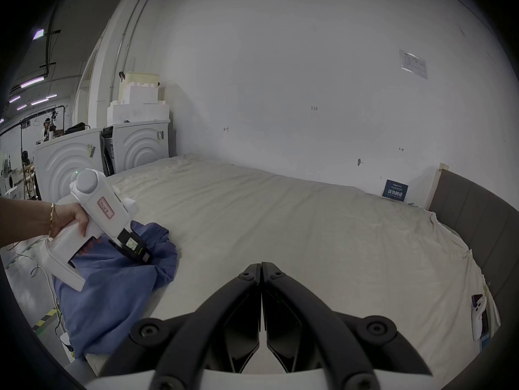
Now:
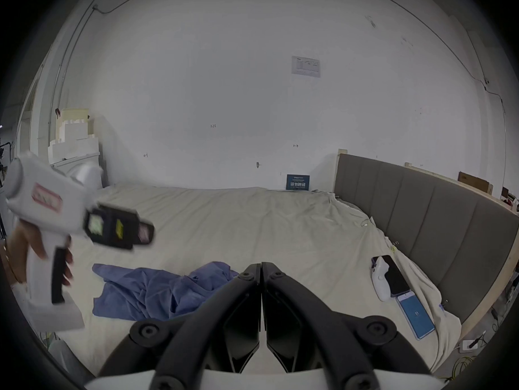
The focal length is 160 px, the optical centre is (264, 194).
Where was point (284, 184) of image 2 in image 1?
[381, 189]
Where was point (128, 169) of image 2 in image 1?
[202, 141]
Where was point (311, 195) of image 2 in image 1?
[411, 209]
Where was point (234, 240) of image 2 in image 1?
[362, 259]
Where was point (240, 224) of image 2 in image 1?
[359, 235]
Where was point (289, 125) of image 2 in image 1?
[397, 124]
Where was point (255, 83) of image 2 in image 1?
[363, 69]
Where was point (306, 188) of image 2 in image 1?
[402, 199]
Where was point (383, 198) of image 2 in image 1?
[486, 232]
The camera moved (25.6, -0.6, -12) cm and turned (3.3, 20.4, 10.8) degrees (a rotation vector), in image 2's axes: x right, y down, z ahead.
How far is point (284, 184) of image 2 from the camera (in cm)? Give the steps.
Same point in image 1: (381, 189)
Lens distortion: too large to triangulate
Depth: about 121.3 cm
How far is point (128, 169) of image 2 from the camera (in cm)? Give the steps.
Same point in image 1: (202, 141)
Lens distortion: too large to triangulate
Depth: about 114.4 cm
